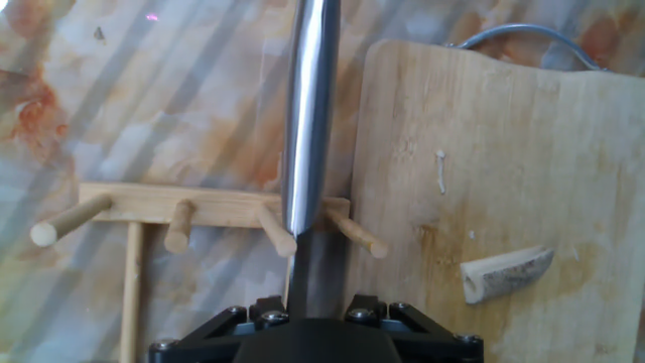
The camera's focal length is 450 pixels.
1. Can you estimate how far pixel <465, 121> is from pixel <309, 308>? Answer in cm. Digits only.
16.1
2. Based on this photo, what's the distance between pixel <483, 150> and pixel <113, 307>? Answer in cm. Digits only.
25.4
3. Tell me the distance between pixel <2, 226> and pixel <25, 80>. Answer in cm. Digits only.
8.3
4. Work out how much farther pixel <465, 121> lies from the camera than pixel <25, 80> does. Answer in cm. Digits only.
4.7
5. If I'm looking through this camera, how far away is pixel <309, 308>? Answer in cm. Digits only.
30.3
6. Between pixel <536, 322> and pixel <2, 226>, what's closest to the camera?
pixel <2, 226>
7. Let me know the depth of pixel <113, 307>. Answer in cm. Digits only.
27.5
